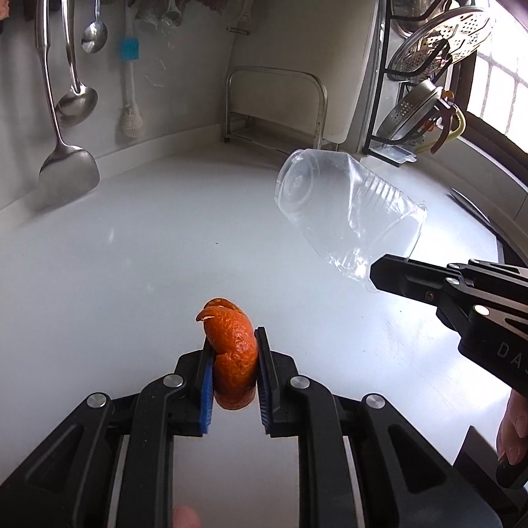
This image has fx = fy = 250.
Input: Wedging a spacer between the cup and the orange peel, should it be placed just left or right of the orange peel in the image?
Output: right
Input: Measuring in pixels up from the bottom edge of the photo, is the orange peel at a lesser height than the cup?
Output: yes
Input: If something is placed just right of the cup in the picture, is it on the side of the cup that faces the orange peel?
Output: no
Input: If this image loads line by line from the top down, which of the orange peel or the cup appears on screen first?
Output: the cup
